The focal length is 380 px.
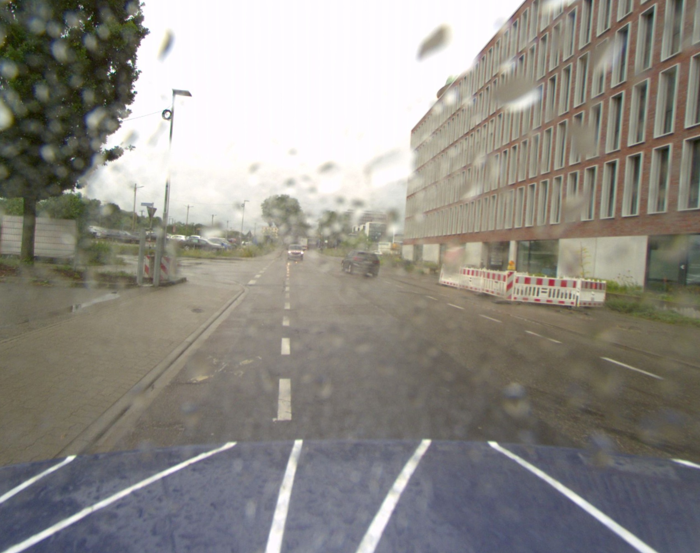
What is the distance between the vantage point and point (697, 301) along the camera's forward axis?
14270 millimetres

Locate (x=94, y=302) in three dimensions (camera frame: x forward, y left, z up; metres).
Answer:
(7.89, 5.80, -0.59)

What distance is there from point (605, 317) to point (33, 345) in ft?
48.4

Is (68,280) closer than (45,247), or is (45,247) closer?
(68,280)

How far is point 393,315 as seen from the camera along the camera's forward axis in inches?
363

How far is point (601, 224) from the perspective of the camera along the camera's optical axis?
2150 cm

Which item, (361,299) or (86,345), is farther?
(361,299)

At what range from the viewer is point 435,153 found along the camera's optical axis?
48.5m

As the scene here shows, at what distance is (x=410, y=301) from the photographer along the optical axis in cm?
1227

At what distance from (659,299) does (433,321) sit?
10550 mm

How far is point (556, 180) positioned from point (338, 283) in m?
17.4

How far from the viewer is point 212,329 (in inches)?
286

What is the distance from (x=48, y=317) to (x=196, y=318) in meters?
2.73

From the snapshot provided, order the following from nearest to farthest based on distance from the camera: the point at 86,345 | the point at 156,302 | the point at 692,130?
the point at 86,345 < the point at 156,302 < the point at 692,130

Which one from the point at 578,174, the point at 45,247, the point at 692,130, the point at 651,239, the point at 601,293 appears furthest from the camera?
the point at 578,174

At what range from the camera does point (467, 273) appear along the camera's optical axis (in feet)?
60.1

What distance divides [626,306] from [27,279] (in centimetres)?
1913

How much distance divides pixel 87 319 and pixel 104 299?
2427 mm

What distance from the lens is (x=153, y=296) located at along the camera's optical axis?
374 inches

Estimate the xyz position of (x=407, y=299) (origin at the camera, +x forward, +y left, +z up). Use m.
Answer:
(13.01, -1.76, -0.72)

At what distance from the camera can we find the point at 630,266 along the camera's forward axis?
19.6m

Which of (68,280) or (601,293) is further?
(601,293)

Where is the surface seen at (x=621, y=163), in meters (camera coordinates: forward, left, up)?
(20.29, -13.03, 5.60)
